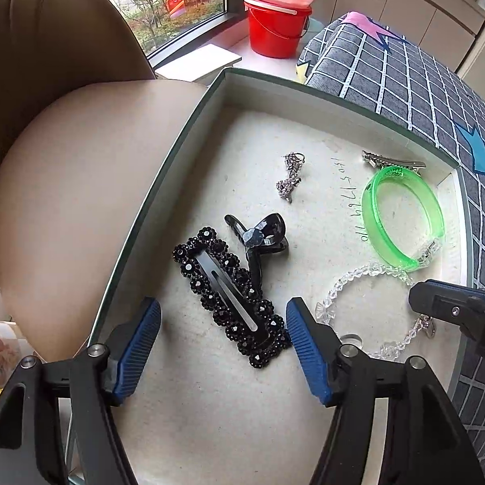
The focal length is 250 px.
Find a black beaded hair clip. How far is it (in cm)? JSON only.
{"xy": [225, 288], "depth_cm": 12.8}
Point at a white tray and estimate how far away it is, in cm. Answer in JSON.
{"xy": [203, 417], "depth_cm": 11.3}
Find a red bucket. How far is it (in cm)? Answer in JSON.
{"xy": [277, 28], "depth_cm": 83.5}
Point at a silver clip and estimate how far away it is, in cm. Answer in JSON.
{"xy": [375, 160], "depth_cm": 15.6}
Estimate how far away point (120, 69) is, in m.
0.36
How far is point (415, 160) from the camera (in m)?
0.15
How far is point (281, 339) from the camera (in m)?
0.12
